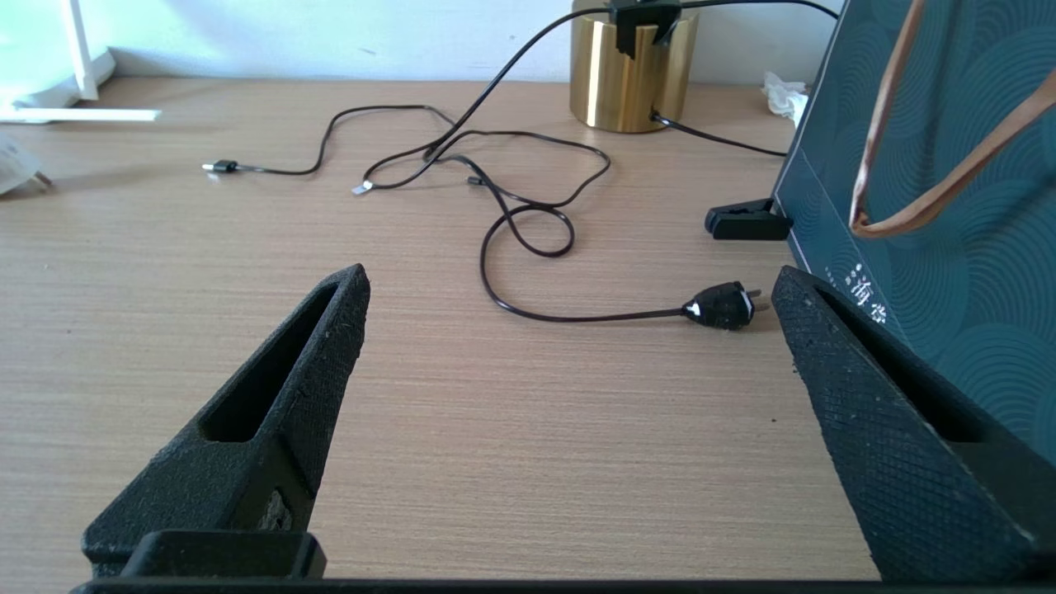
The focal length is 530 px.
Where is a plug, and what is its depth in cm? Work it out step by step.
Location: (723, 308)
Edge pixels: (718, 285), (730, 329)
Apparent span = √((730 - 718)² + (329 - 285)²) = 46 px
Physical span ≈ 3.0 cm
Depth = focal length × physical span / apparent span = 530 × 3.0 / 46 = 34.6 cm
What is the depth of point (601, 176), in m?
0.483
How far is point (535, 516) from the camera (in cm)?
27.4
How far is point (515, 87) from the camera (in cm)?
60.8
